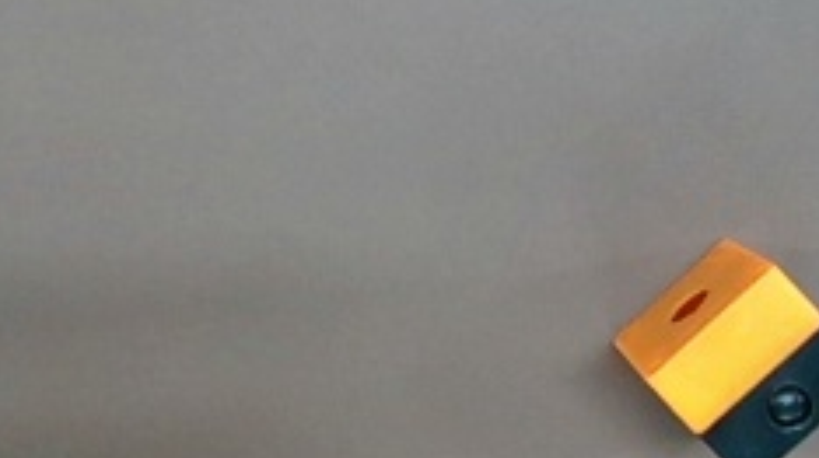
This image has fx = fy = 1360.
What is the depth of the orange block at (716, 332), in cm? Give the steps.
True span ≈ 7.3 cm
Endpoints: (654, 391), (783, 272)
Span in the image = sqrt((783 - 654)^2 + (391 - 272)^2) = 176 px
Distance = focal length * true span / span in the image = 1360 * 7.3 / 176 = 56.4 cm
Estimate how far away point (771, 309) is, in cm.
56.2
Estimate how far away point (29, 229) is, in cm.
64.2
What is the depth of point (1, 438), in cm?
65.6
